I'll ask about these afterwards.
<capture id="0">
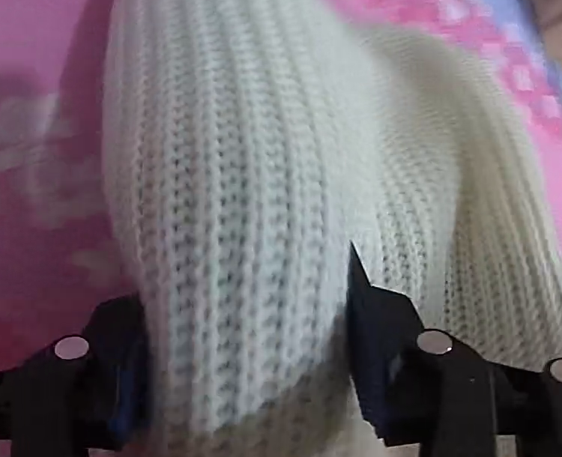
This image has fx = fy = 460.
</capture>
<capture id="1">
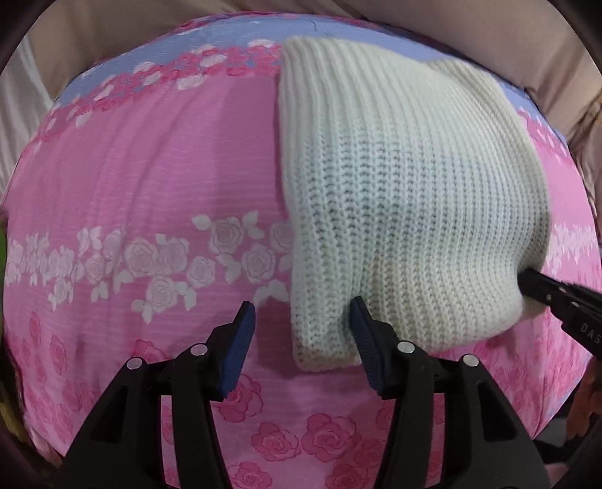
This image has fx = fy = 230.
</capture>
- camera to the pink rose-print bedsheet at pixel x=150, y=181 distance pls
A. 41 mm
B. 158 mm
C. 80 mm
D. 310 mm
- B
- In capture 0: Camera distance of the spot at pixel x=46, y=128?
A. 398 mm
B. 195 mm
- B
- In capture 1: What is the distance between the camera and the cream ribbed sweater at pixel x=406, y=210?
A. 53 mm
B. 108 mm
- B
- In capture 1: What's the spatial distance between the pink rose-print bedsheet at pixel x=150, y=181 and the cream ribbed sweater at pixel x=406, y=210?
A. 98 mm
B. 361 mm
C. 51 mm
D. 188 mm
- D
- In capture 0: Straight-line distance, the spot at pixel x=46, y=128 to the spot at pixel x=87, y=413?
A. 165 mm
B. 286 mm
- A
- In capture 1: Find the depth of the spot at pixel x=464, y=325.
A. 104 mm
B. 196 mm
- A
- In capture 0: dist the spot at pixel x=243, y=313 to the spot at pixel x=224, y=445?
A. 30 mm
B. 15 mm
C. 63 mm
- A
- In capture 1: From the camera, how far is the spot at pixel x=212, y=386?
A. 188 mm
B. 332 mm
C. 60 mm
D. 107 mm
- C
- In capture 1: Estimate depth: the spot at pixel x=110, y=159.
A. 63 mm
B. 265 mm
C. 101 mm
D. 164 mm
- D
